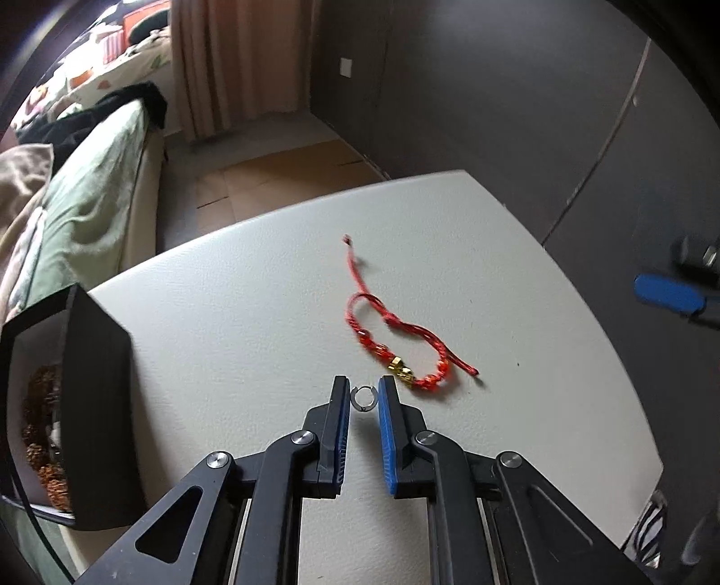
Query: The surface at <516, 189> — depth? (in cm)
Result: 51.0
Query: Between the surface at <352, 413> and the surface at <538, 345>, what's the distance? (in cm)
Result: 12.6
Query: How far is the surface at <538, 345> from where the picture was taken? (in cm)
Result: 15.4
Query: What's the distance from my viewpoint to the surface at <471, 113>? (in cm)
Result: 50.5
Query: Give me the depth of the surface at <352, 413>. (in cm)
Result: 12.7
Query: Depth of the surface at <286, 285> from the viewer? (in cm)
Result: 15.9
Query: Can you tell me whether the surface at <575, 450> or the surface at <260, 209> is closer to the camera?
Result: surface at <575, 450>
